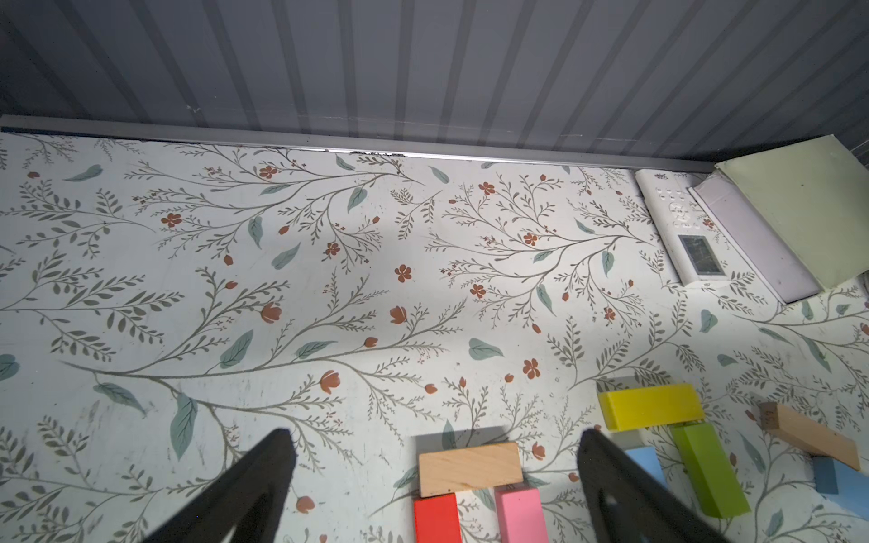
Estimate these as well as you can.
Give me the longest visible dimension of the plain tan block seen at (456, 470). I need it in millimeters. 75 millimeters
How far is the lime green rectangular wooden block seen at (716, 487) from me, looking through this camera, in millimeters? 242 millimeters
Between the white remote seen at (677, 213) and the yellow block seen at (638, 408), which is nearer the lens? the yellow block
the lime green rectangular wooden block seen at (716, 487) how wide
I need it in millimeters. 34 millimeters
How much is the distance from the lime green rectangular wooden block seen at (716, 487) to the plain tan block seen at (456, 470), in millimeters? 212 millimeters
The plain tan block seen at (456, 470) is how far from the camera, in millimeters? 216 millimeters
